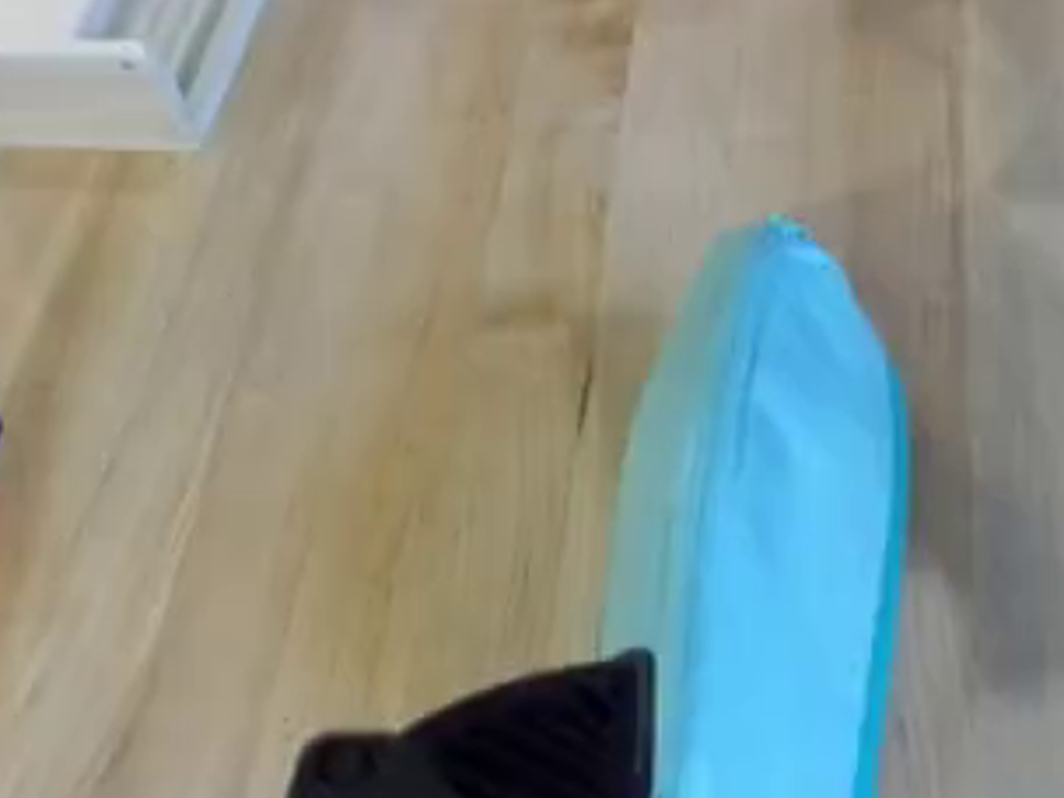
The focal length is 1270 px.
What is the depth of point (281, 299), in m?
0.50
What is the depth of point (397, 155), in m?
0.53
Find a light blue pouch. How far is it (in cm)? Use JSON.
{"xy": [764, 470], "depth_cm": 34.7}
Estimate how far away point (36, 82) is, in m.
0.52
